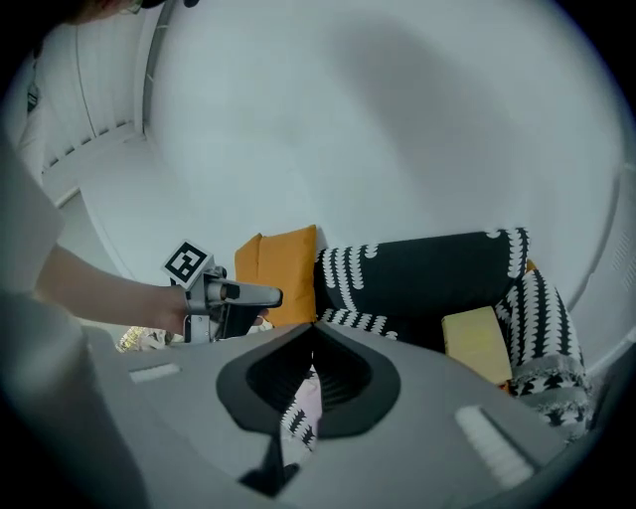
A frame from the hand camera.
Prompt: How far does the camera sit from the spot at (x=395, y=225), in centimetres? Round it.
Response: 46

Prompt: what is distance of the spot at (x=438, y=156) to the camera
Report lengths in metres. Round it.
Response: 0.28

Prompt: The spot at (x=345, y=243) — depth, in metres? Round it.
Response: 0.62

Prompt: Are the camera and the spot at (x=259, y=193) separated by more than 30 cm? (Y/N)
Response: Y

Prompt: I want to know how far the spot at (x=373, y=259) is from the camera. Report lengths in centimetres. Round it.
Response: 52

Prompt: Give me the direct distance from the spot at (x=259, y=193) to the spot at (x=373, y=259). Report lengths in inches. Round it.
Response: 24

